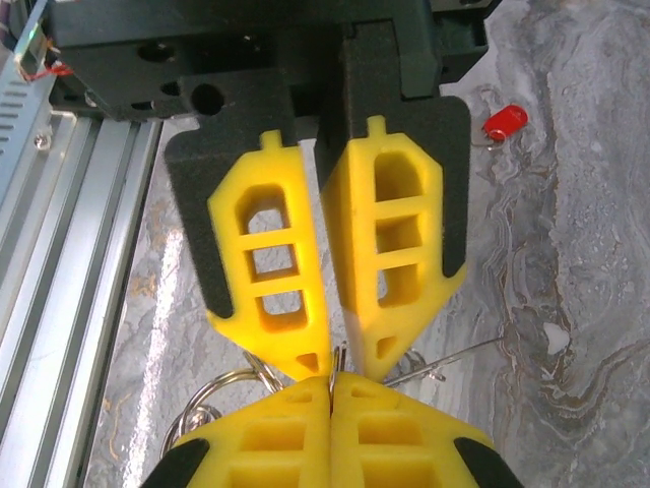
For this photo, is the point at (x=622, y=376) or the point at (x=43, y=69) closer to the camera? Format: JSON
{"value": "point at (x=622, y=376)"}

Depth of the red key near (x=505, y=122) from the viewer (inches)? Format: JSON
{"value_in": 13.1}

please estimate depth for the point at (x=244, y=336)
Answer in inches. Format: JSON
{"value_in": 3.4}

